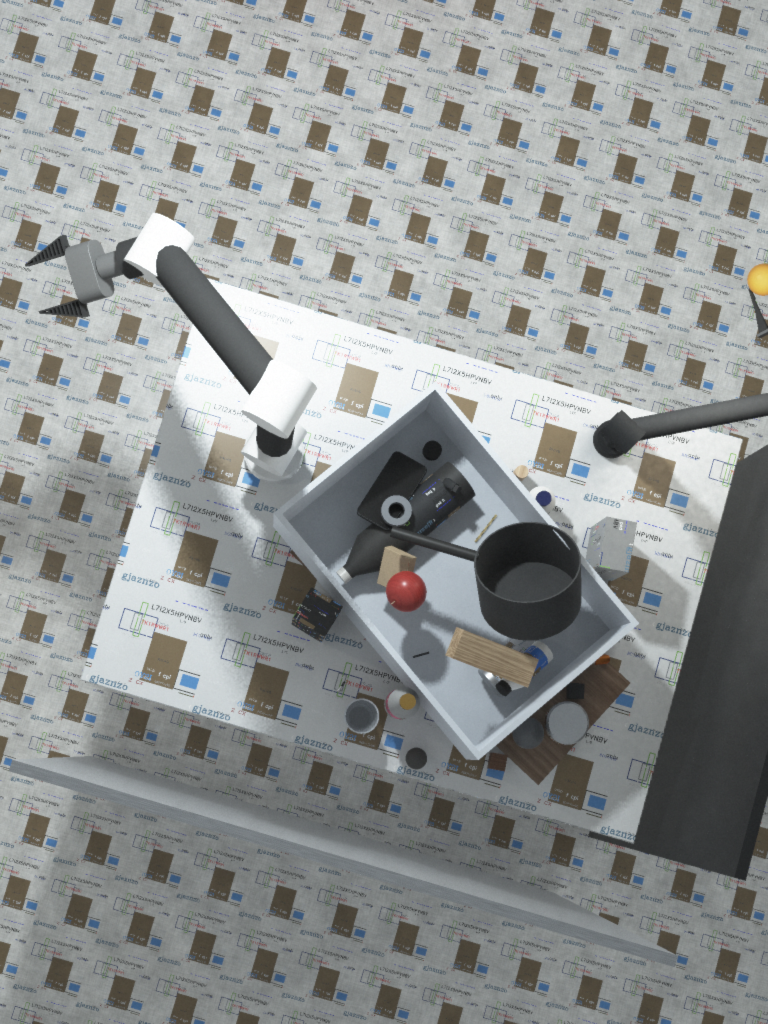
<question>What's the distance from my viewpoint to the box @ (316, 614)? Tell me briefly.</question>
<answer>Its depth is about 352 cm.</answer>
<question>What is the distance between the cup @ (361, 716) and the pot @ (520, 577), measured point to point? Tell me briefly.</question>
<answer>It's about 42 cm.</answer>
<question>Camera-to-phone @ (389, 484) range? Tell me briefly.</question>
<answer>369 cm from the camera.</answer>
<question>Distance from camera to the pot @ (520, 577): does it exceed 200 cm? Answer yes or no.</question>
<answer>Yes</answer>
